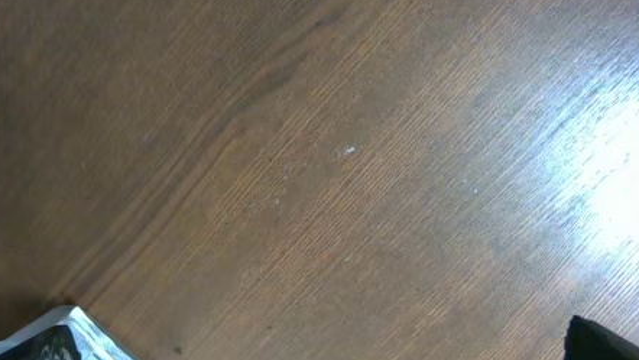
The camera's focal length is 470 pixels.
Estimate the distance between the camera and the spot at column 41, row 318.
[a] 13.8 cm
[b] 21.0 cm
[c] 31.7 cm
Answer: c
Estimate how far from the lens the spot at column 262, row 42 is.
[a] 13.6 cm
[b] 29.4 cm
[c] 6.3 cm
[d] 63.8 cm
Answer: b
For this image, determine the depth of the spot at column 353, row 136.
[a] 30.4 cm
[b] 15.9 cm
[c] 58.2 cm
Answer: a
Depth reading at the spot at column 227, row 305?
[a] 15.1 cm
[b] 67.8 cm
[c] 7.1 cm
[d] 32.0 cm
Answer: d
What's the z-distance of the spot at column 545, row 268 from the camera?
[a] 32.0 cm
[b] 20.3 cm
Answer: a
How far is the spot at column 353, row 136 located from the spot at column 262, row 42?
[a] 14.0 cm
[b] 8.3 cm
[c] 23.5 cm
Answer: b
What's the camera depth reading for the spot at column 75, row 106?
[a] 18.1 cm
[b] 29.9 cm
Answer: b
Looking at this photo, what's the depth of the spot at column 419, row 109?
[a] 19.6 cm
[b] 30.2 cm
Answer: b
